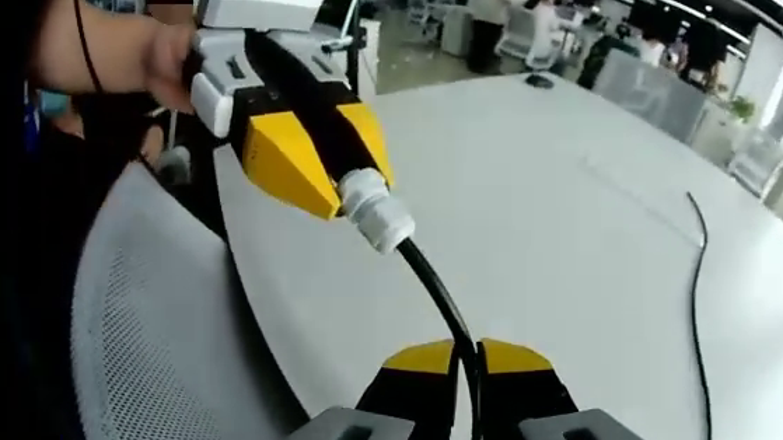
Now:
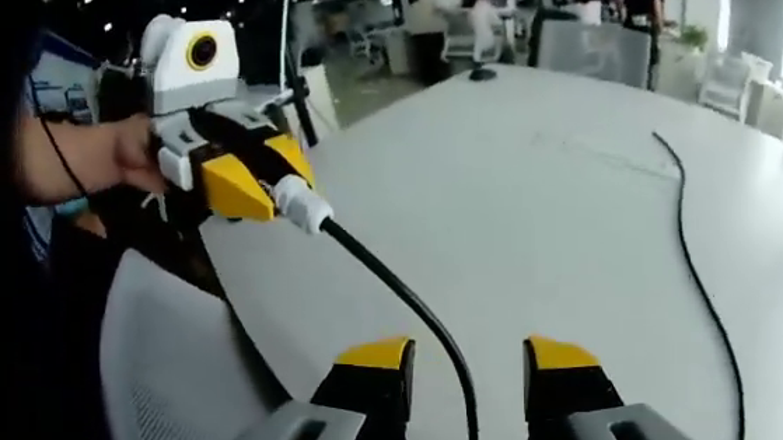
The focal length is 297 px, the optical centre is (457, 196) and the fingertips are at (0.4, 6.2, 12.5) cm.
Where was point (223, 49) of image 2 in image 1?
out of view
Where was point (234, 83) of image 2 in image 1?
[312, 15]
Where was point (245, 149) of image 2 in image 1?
[312, 111]
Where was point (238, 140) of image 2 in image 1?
[304, 95]
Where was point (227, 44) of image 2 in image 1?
out of view
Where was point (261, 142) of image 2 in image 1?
[333, 106]
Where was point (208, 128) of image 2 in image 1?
[265, 63]
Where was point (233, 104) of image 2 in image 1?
[303, 40]
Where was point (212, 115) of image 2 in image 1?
[274, 47]
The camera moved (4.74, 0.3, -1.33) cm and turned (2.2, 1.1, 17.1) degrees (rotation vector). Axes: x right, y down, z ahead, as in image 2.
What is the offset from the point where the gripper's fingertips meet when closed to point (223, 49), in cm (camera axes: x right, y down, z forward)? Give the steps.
In image 1: out of view, so can't triangulate
Depth by eye ≈ 14.7 cm
Right of the camera ≈ -17.2 cm
Down from the camera ≈ -10.9 cm
From the fingertips = (right, down, depth) − fingertips = (-17.2, -10.9, 14.7) − (0.4, 6.2, 12.5) = (-17.6, -17.1, 2.2) cm
If I closed now, would that point be between the fingertips? no
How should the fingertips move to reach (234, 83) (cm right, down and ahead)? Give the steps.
In image 1: (312, 15)
Lens distortion: too large to triangulate
Depth by eye ≈ 17.4 cm
Right of the camera ≈ -17.7 cm
Down from the camera ≈ -9.0 cm
From the fingertips = (right, down, depth) − fingertips = (-17.7, -9.0, 17.4) − (0.4, 6.2, 12.5) = (-18.1, -15.2, 4.9) cm
If I closed now, would that point be between the fingertips? no
